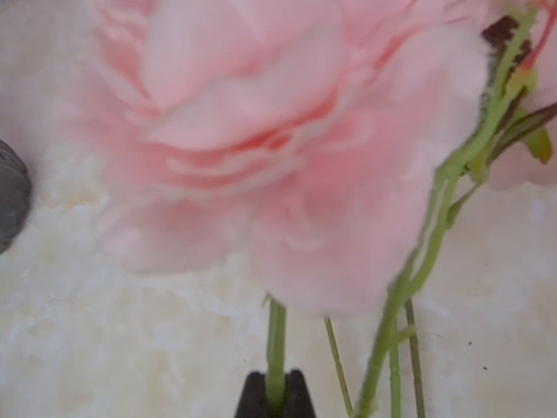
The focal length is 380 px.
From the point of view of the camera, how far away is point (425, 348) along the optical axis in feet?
0.713

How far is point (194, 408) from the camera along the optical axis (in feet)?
0.782

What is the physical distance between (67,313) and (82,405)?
0.058 metres

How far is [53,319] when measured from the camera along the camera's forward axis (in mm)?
274

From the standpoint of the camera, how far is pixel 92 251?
280mm

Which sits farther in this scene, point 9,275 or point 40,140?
point 40,140

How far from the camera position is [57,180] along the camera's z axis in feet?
0.993

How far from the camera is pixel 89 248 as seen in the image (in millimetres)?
281

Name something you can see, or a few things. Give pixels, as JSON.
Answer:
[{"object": "pink bloom", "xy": [260, 86]}]

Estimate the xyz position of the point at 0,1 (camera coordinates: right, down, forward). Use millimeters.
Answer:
(-298, -208, 385)

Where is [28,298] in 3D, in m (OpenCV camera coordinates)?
(-0.184, 0.060, 0.283)

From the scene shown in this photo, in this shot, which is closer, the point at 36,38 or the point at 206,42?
the point at 206,42

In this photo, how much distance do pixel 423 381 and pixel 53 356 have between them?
0.782 feet

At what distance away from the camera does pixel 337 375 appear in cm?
22.4

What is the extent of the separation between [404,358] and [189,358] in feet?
0.422

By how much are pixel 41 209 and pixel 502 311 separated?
32.4cm

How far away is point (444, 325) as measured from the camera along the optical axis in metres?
0.218

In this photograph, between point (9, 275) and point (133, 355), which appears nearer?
point (133, 355)
